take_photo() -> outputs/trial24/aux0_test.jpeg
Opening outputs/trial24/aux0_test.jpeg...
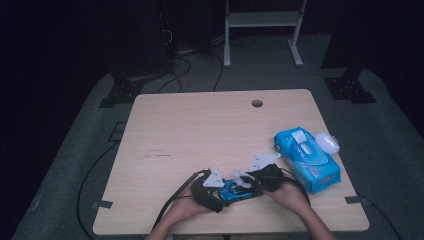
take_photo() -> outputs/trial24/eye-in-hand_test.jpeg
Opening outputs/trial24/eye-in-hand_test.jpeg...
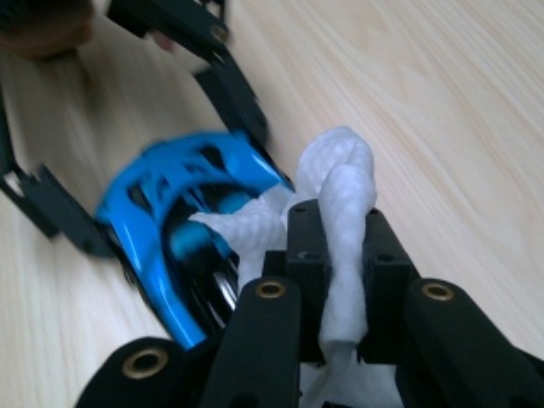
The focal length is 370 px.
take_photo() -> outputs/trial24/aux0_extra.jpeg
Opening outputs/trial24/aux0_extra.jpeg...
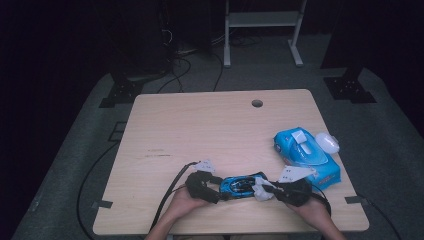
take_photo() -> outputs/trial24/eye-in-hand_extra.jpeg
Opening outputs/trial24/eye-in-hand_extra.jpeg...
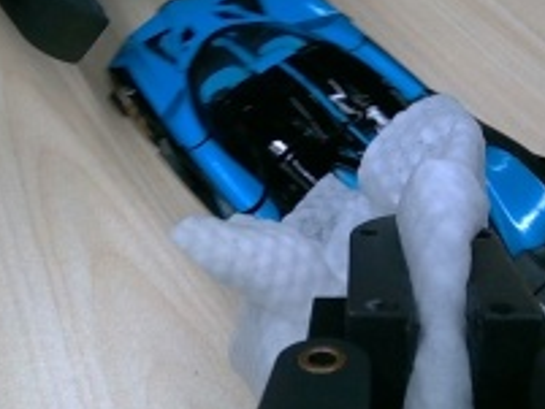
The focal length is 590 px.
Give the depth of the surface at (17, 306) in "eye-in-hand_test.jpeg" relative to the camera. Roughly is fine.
140 mm.
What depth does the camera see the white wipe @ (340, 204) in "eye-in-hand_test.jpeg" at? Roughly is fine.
83 mm.
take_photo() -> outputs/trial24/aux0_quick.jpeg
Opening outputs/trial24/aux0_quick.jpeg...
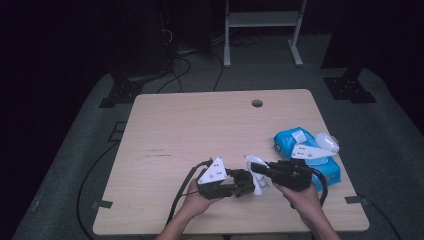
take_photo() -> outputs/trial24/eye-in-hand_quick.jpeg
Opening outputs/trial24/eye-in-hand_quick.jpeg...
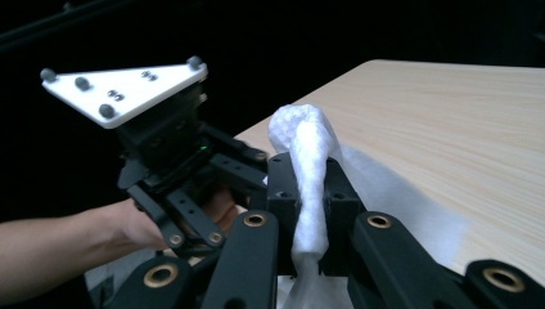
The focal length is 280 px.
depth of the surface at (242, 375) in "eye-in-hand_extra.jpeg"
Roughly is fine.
137 mm.
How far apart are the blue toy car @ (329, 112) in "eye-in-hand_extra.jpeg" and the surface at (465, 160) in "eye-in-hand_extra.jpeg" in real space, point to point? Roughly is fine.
66 mm.
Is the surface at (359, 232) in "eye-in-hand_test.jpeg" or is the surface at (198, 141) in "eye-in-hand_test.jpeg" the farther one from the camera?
The surface at (198, 141) in "eye-in-hand_test.jpeg".
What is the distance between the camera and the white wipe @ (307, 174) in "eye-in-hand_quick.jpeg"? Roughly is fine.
88 mm.
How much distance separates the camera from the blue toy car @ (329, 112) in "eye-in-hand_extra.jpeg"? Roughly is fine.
153 mm.
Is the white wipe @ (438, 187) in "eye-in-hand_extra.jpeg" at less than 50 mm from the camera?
No.
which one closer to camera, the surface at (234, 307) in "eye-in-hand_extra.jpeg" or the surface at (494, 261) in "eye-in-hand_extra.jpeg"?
The surface at (494, 261) in "eye-in-hand_extra.jpeg".
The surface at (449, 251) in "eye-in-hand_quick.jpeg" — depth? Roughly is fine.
242 mm.
